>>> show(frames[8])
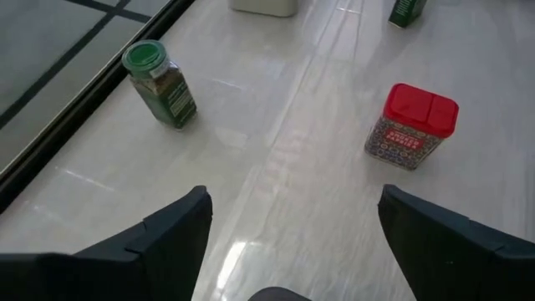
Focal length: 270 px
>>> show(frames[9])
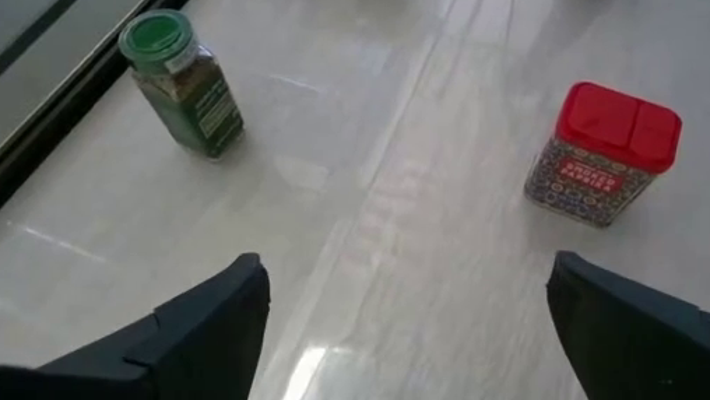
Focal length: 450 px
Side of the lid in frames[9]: right.
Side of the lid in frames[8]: right.
